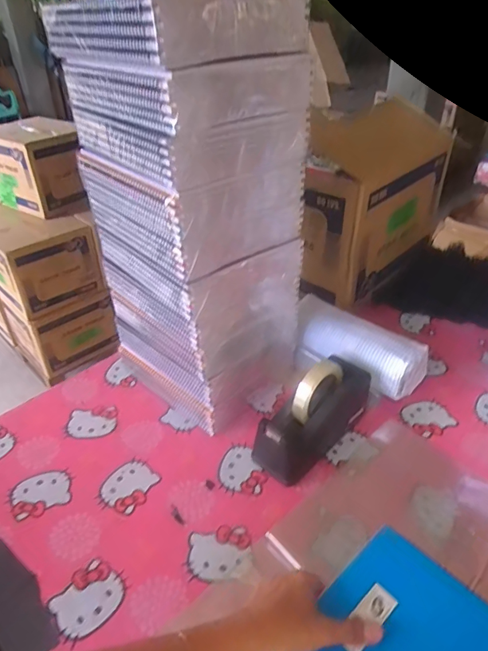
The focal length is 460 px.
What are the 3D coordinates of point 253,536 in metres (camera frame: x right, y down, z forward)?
(0.013, 0.279, 0.606)

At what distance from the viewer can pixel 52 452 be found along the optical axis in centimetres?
73.0

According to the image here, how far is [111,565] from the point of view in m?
0.581

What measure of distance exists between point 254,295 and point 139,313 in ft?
0.840

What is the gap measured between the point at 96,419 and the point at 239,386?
0.254m

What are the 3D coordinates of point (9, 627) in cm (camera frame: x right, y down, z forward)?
(-26.9, 34.6, 52.5)

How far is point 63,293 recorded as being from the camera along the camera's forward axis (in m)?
1.992

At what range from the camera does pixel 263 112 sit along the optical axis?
0.541m

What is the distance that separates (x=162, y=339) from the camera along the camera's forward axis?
0.844 m

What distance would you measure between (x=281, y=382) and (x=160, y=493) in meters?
0.299

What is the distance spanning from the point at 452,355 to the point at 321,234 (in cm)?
35.8

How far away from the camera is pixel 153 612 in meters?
0.537

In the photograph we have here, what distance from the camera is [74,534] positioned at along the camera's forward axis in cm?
61.7

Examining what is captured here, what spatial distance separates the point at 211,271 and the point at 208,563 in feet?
1.218

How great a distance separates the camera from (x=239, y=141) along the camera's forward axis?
53.5 cm

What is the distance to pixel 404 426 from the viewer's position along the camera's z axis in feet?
2.516

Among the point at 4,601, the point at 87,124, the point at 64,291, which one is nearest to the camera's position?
the point at 4,601

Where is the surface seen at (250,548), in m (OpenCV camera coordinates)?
(0.009, 0.289, 0.594)

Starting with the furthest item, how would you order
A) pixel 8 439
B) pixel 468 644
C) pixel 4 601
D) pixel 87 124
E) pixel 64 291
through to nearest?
pixel 64 291
pixel 8 439
pixel 87 124
pixel 4 601
pixel 468 644

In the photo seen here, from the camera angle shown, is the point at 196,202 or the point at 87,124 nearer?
the point at 196,202

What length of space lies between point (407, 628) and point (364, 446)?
289mm

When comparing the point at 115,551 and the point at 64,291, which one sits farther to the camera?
the point at 64,291

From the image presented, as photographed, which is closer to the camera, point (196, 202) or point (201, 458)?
point (196, 202)
